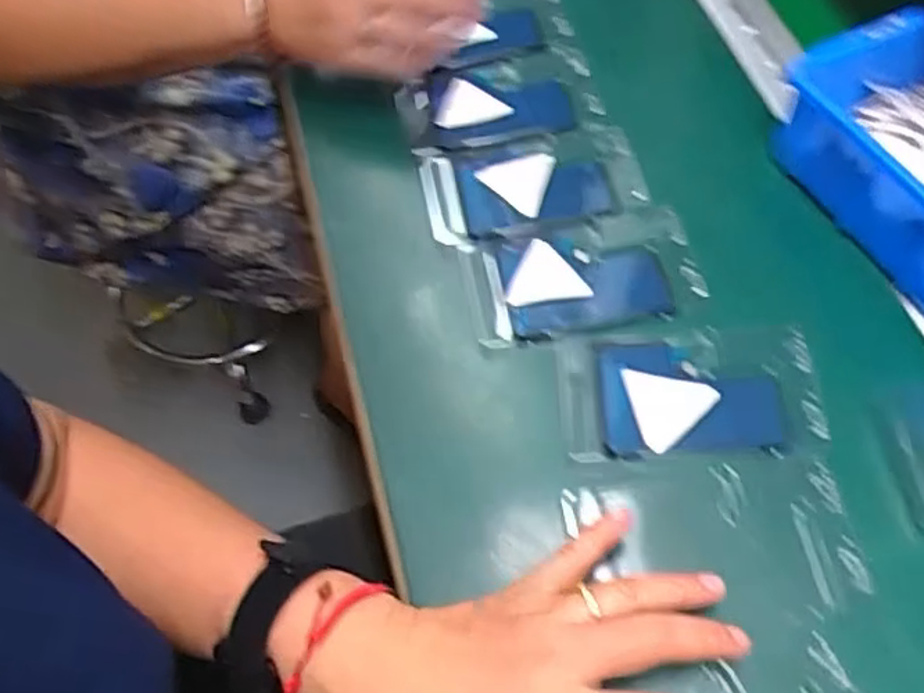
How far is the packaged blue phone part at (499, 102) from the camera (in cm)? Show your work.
Edges: (400, 123), (583, 88)
True size ≈ 12.1 cm
Apparent size = √((583 - 400)² + (123 - 88)²) = 186 px
Focal length ≈ 840 px
Depth = focal length × true size / apparent size = 840 × 12.1 / 186 = 54.6 cm
